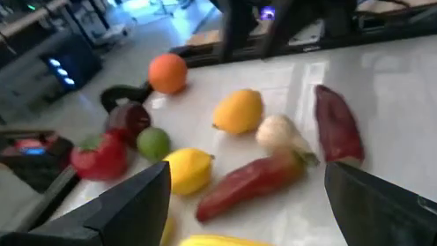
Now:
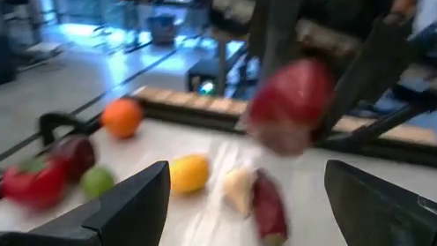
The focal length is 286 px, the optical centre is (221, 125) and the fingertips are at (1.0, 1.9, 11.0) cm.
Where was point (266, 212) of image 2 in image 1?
[332, 135]
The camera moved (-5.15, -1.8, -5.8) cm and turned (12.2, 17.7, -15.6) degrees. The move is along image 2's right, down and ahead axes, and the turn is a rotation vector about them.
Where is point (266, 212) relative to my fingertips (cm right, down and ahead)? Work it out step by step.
Same point in image 1: (332, 135)
Lens distortion: small
With the camera's turn undone = (332, 135) rotated by (-12.2, -17.7, 15.6) degrees = (227, 212)
Disparity in x = 227 - 266 = -39 px
Pixels from centre = 227 - 221 = 6 px
Depth = (focal length · move right - pixels from centre · move ahead) / disparity = (286 · (-5.15) - 6 · (-5.8)) / (-39) = (-1472.9 - (-34.8)) / (-39) = -1438.1 / (-39) = 36.9 cm
Right of the camera = (x - centre x) · depth / focal length = (266 - 221) · 36.9 / 286 = 5.8 cm
Down from the camera = (y - centre y) · depth / focal length = (212 - 125) · 36.9 / 286 = 11.2 cm
From the fingertips = (right, down, depth) - fingertips = (5.8, 11.2, 36.9) - (1.0, 1.9, 11.0) = (4.8, 9.3, 25.9) cm
Between the fingers? no
